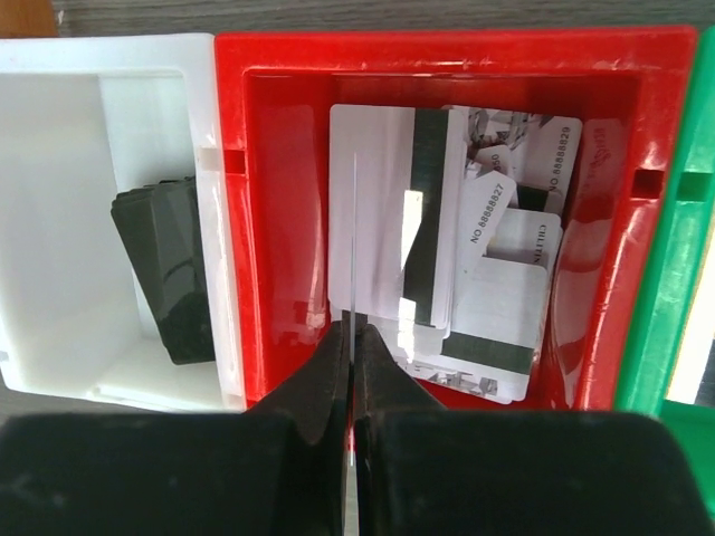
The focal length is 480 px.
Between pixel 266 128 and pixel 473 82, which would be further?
pixel 473 82

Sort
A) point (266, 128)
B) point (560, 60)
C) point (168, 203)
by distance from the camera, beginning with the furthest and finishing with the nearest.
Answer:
point (168, 203) > point (266, 128) > point (560, 60)

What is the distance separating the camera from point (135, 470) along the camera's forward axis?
31 mm

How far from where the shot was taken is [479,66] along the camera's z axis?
119mm

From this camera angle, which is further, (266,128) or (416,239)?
(416,239)

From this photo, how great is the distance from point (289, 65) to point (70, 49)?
74 millimetres

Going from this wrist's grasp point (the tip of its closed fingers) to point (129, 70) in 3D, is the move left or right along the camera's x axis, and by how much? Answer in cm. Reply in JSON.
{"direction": "left", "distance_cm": 6.7}

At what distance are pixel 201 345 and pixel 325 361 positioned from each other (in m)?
0.153

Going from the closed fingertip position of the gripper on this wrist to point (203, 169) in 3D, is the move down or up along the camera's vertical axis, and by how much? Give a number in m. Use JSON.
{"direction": "up", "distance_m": 0.050}

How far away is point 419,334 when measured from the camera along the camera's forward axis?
0.680 feet

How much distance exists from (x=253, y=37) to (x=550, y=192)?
4.74 inches

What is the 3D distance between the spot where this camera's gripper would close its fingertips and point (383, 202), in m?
0.064

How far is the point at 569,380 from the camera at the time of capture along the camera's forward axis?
0.500 ft

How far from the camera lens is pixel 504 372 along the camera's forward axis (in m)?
0.204

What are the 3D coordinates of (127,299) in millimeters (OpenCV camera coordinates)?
(-126, 18, 265)

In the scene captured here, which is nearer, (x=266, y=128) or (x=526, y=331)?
(x=266, y=128)

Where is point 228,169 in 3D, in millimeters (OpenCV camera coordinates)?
(-39, -30, 146)

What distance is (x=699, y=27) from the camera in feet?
0.547

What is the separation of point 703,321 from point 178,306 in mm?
229

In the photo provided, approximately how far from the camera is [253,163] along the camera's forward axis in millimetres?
144

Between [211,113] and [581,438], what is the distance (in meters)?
0.136

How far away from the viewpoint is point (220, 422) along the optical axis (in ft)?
0.110

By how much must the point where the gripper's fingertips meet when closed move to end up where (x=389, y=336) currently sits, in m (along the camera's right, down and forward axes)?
(0.016, 0.010, 0.063)

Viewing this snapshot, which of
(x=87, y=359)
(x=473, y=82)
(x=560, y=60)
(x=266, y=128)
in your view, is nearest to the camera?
(x=560, y=60)

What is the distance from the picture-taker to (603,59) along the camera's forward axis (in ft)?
0.365

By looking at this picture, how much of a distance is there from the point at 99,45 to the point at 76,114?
0.091 meters

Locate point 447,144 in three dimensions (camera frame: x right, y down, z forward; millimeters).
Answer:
(33, -45, 177)
